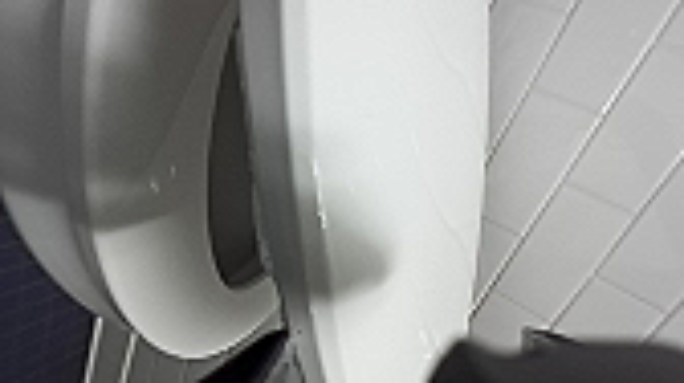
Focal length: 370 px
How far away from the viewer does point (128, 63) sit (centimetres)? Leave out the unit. 14.7
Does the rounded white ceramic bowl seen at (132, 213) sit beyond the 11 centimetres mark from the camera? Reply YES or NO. YES.
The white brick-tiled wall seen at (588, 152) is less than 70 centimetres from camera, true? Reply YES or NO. YES.
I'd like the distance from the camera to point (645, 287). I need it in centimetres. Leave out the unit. 39.6
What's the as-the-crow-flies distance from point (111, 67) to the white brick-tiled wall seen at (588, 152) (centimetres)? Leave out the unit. 44.7
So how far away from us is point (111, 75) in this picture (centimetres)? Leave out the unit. 14.4
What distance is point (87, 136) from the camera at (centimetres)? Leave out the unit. 15.0
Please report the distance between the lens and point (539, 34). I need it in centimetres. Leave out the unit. 39.9
